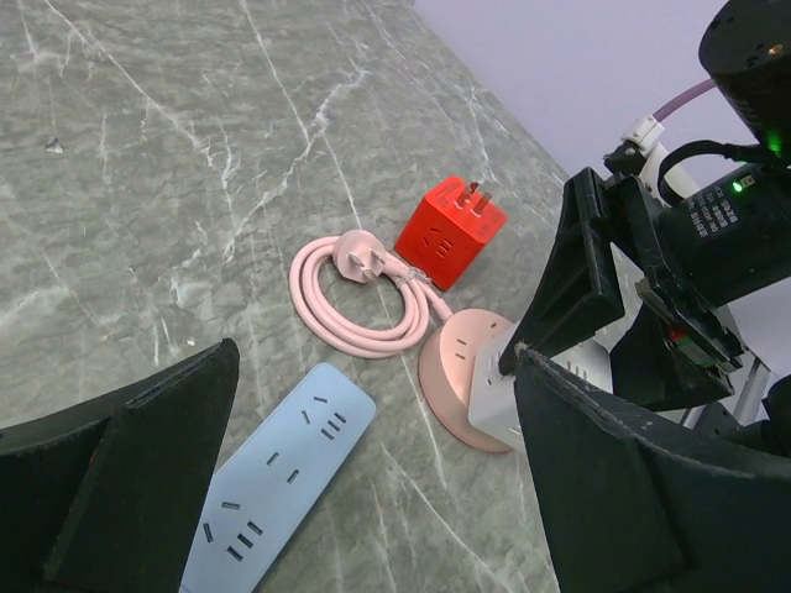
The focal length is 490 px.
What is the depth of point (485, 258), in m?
0.461
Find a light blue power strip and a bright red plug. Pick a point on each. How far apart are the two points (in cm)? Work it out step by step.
Light blue power strip: pixel (278, 488), depth ≈ 22.2 cm
Bright red plug: pixel (451, 230), depth ≈ 36.5 cm
Difference across the image ≈ 16.9 cm
Depth difference = 36.5 − 22.2 = 14.3 cm
Straight-line distance = √(difference across the image² + depth difference²) = √(16.9² + 14.3²) = 22.1 cm
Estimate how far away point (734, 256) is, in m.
0.218
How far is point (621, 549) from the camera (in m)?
0.079
